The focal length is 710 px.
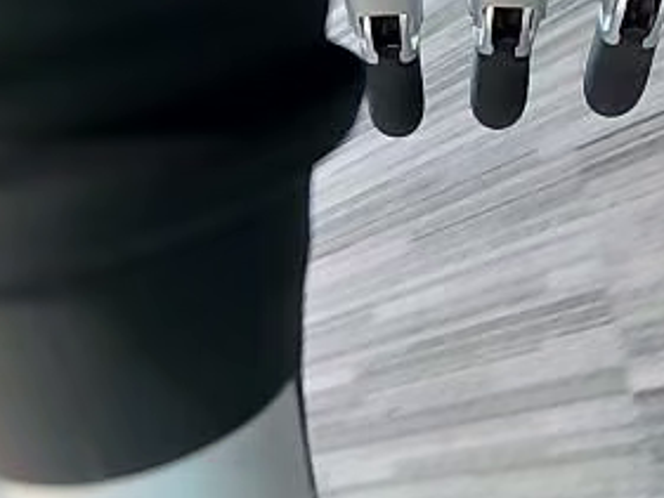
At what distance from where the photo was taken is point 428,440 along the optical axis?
86.9 cm

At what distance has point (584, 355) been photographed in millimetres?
704

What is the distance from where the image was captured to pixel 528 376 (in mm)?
758

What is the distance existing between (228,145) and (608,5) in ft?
0.398

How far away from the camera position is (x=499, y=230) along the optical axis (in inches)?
31.09

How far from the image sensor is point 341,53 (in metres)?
0.061

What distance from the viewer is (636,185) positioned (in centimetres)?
65.6

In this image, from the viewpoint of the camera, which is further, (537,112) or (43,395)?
(537,112)

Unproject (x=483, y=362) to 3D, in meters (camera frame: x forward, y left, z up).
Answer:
(0.806, -0.172, -0.129)

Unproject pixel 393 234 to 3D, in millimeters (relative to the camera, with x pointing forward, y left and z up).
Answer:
(923, -80, 18)

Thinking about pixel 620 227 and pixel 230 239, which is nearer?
pixel 230 239

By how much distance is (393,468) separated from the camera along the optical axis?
0.913 metres

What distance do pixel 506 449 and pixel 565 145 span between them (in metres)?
0.337

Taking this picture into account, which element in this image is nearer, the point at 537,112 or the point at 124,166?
the point at 124,166

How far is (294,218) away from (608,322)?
0.680 m

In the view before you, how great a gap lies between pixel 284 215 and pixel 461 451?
815mm

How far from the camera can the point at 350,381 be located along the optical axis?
980 mm

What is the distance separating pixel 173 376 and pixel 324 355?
3.193 ft

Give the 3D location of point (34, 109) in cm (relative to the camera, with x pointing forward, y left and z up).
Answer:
(5.0, 1.9, 0.9)

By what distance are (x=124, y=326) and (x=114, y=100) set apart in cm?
1.7

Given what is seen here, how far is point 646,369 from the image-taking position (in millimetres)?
651
